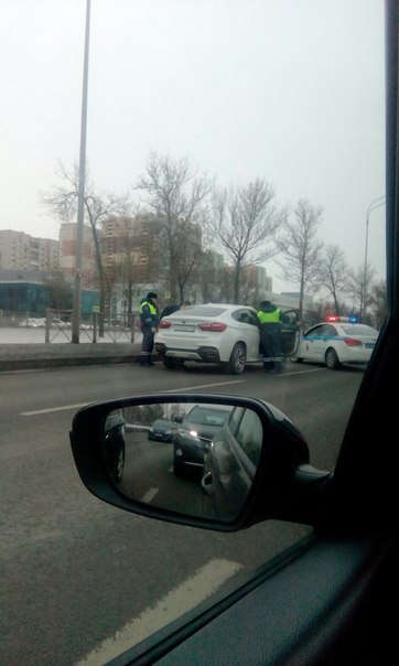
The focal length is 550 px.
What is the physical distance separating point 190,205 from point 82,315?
9944mm

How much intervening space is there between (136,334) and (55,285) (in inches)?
357

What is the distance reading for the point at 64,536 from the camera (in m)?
2.86

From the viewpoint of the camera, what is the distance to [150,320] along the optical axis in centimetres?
1255

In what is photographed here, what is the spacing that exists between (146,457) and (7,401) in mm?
5493

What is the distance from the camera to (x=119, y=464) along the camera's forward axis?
74.6 inches

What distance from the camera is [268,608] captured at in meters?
1.50

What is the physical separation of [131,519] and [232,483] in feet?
5.18

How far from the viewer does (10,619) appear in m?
2.00

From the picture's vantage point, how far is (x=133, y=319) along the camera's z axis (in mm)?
16391

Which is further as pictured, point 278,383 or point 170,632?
point 278,383

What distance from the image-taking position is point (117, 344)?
16.4 metres

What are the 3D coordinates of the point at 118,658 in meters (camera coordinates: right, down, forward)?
(-0.23, 0.92, 1.55)

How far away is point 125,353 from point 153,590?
11.7 metres

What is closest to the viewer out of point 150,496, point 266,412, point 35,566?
point 266,412

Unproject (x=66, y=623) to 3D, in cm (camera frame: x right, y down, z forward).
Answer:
(-48, 104, 198)

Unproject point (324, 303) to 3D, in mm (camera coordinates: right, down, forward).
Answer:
(746, -174, 3287)

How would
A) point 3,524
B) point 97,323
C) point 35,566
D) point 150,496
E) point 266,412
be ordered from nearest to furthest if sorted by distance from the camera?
1. point 266,412
2. point 150,496
3. point 35,566
4. point 3,524
5. point 97,323

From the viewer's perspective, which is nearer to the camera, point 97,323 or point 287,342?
point 287,342

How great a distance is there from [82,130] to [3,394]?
10.8 m

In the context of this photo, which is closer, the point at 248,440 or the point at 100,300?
the point at 248,440

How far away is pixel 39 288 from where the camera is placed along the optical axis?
2692 cm

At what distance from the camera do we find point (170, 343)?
10.2m
